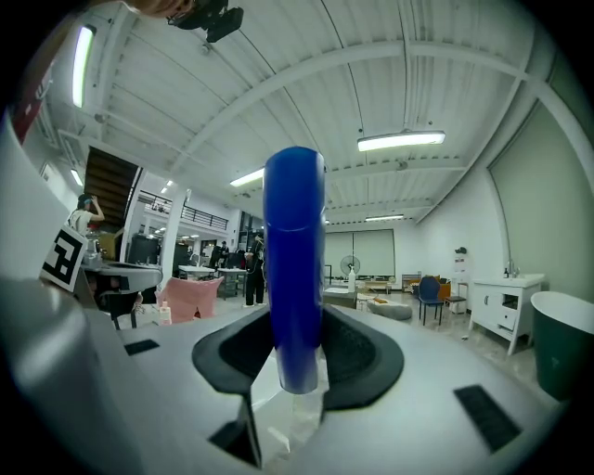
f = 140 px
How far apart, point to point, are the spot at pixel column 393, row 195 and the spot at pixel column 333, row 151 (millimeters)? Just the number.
2311
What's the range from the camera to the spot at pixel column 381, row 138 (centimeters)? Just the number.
136.2
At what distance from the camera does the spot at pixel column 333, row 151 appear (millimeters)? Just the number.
2104
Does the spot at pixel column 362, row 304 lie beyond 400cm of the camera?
nope
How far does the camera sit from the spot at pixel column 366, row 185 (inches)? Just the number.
117.9
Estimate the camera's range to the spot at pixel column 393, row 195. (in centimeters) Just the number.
327.8
